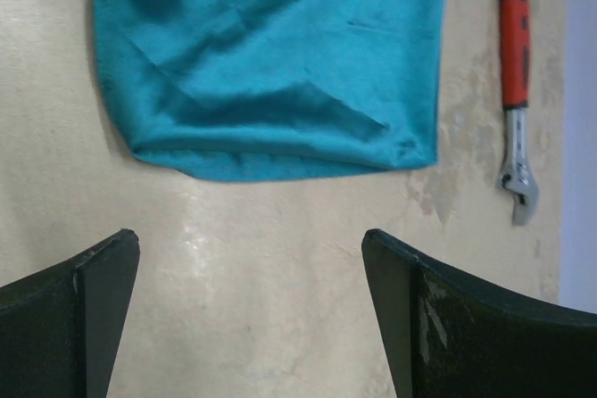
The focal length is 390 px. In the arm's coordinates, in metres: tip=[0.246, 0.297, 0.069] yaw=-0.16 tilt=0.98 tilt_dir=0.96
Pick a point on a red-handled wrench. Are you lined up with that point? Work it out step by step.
Red-handled wrench: pixel (516, 180)
Spot straight below the gripper: (186, 220)
Error right in the image ≈ 0.346 m
Error up in the image ≈ 0.020 m
Image right, in the arm's axes = (cos(yaw), sin(yaw)) = (cos(-0.16), sin(-0.16)) = (0.987, -0.159)
Image up, in the arm's axes = (-sin(yaw), cos(yaw)) = (0.159, 0.987)
Move = error right * image right + error up * image up = 0.346 * (0.987, -0.159) + 0.020 * (0.159, 0.987) = (0.345, -0.035) m
New position = tip + move = (0.246, 0.297) + (0.345, -0.035) = (0.591, 0.262) m
Distance to move = sqrt(0.345^2 + (-0.035)^2) = 0.347 m
Lined up (within 0.02 m)? 0.347 >= 0.02, so no
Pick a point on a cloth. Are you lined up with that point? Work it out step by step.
Cloth: pixel (269, 71)
Spot straight below the gripper: (186, 220)
Error right in the image ≈ 0.048 m
Error up in the image ≈ 0.082 m
Image right, in the arm's axes = (cos(yaw), sin(yaw)) = (cos(-0.16), sin(-0.16)) = (0.987, -0.159)
Image up, in the arm's axes = (-sin(yaw), cos(yaw)) = (0.159, 0.987)
Move = error right * image right + error up * image up = 0.048 * (0.987, -0.159) + 0.082 * (0.159, 0.987) = (0.060, 0.073) m
New position = tip + move = (0.246, 0.297) + (0.060, 0.073) = (0.306, 0.370) m
Distance to move = sqrt(0.060^2 + 0.073^2) = 0.094 m
Lined up (within 0.02 m)? 0.094 >= 0.02, so no
